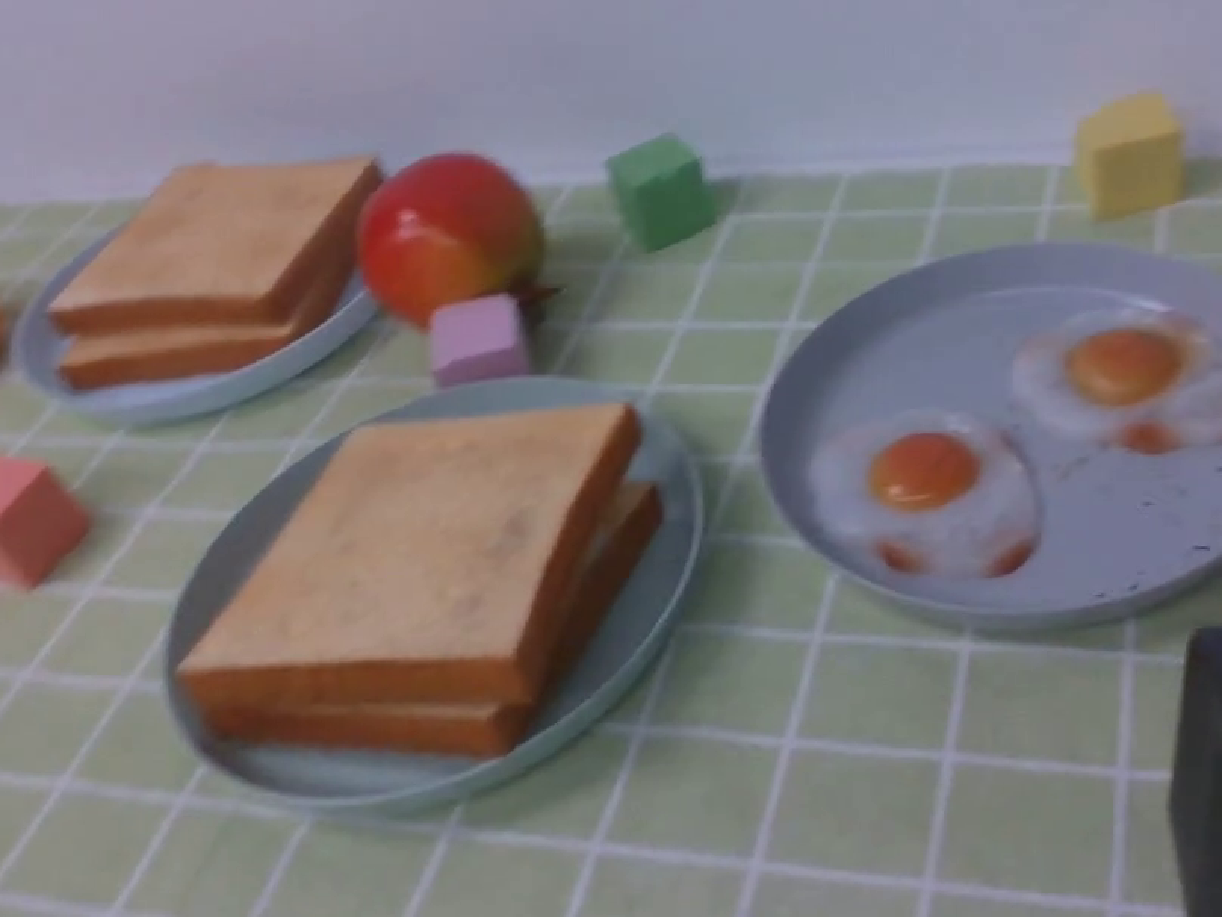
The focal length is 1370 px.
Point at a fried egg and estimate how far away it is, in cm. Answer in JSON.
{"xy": [924, 488], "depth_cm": 46.4}
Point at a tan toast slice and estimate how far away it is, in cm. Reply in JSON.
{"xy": [393, 609], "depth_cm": 41.5}
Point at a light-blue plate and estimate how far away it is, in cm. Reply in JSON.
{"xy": [333, 783], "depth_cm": 42.7}
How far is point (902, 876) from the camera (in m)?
0.369
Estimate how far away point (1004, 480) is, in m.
0.463
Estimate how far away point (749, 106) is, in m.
0.651
